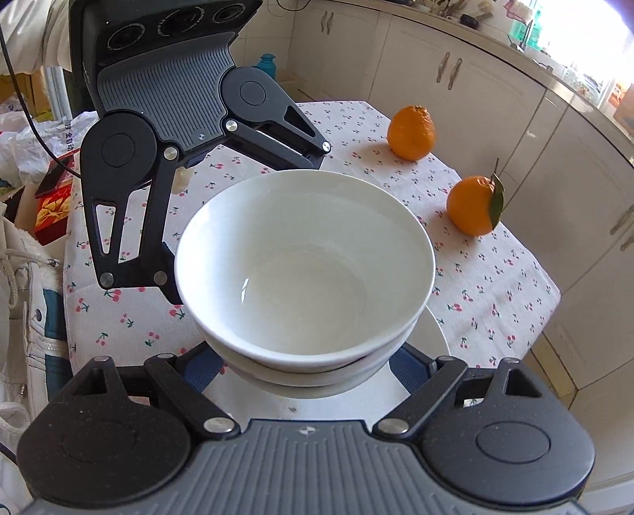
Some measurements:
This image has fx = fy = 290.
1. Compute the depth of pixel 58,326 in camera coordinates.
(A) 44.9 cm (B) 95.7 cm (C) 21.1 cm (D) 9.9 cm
(C) 21.1 cm
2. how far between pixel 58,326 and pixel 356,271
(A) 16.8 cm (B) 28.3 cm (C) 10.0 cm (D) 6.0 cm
(B) 28.3 cm
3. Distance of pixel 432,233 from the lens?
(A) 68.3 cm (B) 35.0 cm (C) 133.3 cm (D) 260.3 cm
(B) 35.0 cm
